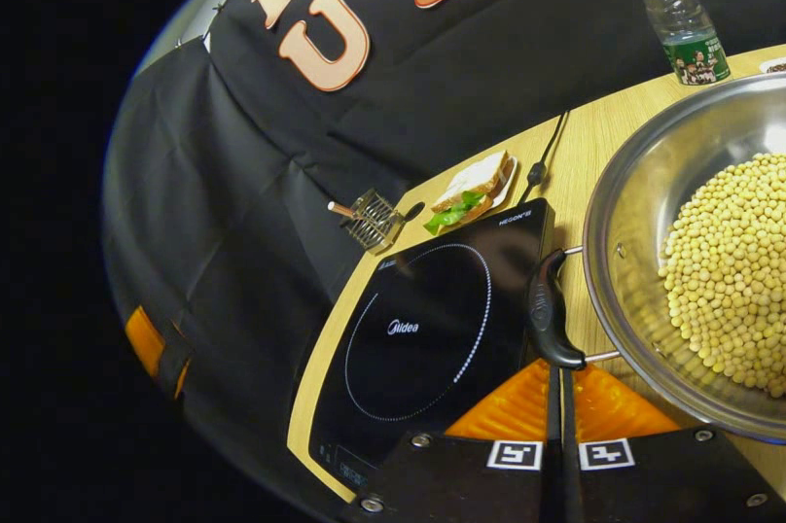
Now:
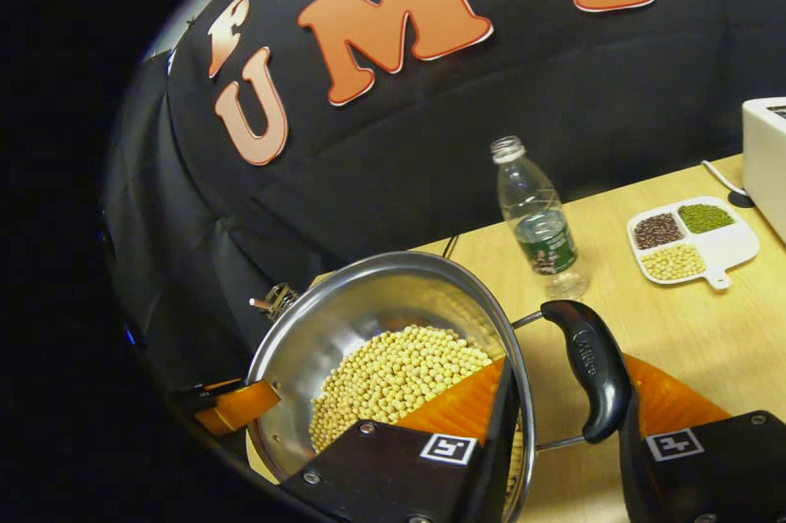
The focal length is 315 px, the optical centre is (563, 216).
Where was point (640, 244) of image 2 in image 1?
hidden
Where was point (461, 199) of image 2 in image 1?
[566, 78]
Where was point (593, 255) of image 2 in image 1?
hidden
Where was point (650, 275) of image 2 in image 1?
out of view
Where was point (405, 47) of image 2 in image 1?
out of view
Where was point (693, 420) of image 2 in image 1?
on the gripper
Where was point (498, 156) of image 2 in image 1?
out of view
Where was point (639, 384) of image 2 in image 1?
on the gripper
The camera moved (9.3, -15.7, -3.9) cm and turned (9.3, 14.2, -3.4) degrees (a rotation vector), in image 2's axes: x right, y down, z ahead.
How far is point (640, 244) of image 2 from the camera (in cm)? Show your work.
Same point in image 1: hidden, so can't triangulate
Depth by eye ~ 42.3 cm
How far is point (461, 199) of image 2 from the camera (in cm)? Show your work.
Same point in image 1: (566, 78)
Lens distortion: too large to triangulate
Depth by eye ~ 63.8 cm
